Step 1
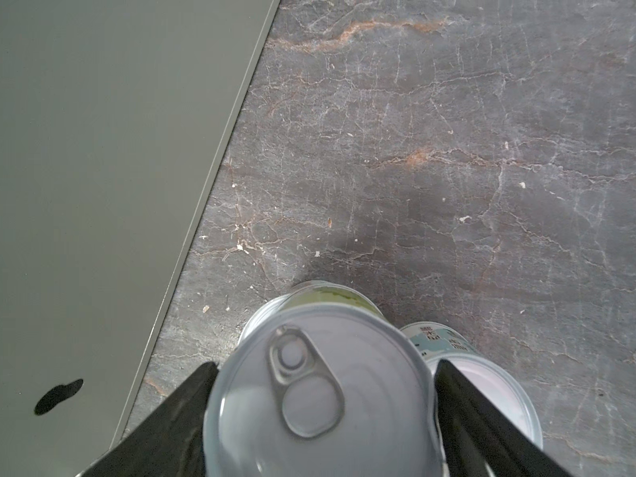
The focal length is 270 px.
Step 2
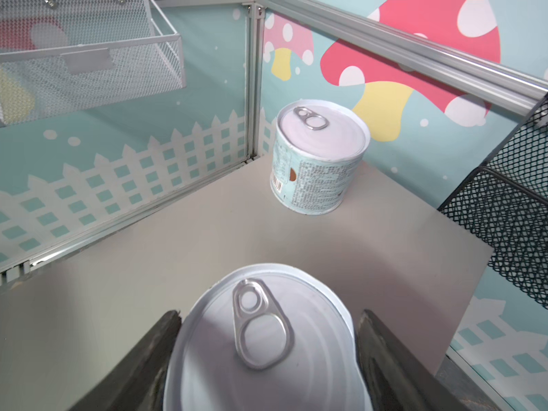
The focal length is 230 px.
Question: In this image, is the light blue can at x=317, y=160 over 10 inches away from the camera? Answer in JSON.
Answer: {"value": false}

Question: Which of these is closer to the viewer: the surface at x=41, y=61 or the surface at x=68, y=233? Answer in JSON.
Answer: {"value": "surface at x=41, y=61"}

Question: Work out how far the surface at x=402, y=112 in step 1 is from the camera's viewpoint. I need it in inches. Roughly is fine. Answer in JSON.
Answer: {"value_in": 8}

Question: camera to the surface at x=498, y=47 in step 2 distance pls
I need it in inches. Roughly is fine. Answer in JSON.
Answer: {"value_in": 11}

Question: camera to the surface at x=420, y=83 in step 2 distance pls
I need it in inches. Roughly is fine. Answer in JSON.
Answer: {"value_in": 14}

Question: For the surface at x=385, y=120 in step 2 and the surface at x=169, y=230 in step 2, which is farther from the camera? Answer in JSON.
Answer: {"value": "surface at x=385, y=120 in step 2"}

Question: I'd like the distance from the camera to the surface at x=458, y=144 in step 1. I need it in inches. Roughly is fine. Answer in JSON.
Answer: {"value_in": 8}

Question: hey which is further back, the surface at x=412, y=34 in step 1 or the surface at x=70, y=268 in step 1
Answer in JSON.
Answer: {"value": "surface at x=412, y=34 in step 1"}

